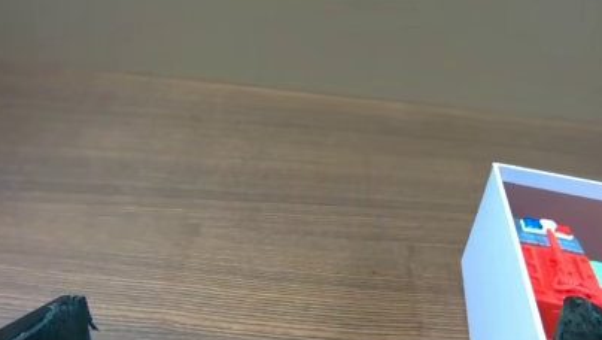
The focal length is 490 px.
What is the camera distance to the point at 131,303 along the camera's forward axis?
313 mm

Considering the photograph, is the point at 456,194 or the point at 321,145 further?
the point at 321,145

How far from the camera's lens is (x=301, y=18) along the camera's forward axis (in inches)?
22.27

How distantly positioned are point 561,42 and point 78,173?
54.5cm

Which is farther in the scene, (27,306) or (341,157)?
(341,157)

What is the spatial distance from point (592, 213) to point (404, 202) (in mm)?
153

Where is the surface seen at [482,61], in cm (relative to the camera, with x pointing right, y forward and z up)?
(22.4, 58.1, 13.3)

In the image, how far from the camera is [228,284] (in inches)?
13.15

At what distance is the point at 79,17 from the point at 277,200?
36.0 cm

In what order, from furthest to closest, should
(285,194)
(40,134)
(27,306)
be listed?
(40,134) > (285,194) > (27,306)

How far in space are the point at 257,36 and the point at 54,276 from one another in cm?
36.0

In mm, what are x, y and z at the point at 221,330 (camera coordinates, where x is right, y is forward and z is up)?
(-48, 302, -97)

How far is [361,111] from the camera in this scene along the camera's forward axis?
0.584m

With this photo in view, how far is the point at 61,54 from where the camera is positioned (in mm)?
609

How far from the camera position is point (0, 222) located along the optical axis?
1.201ft

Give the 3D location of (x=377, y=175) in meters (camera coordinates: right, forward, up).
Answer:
(0.075, 0.467, -0.005)

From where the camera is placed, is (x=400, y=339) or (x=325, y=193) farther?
(x=325, y=193)

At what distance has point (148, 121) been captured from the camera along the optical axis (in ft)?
1.692

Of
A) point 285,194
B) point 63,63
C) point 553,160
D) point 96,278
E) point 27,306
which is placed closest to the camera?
point 27,306

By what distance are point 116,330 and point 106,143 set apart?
227mm

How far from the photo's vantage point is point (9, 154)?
17.42 inches

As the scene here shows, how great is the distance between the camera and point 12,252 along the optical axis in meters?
0.341

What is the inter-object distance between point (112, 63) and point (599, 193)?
1.802 ft
